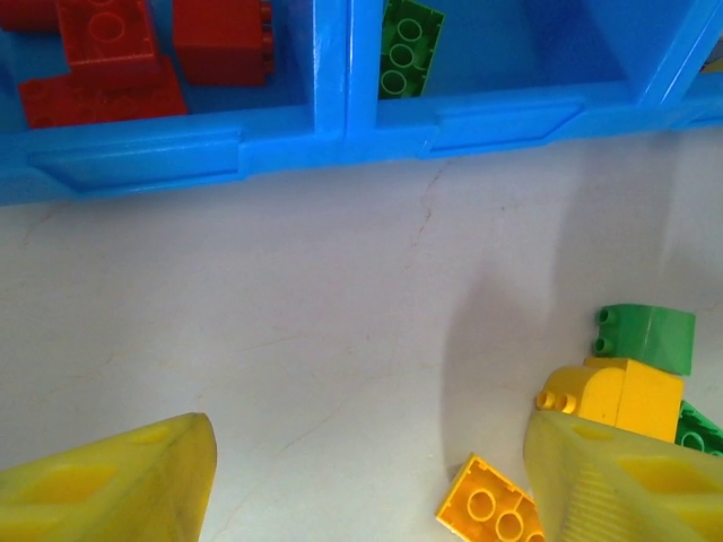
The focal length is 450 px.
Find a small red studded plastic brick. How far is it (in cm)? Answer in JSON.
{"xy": [109, 34], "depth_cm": 17.2}
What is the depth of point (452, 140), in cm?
20.7
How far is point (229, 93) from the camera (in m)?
0.224
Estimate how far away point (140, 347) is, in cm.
20.1
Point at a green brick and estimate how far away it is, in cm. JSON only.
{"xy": [653, 335], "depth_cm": 22.1}
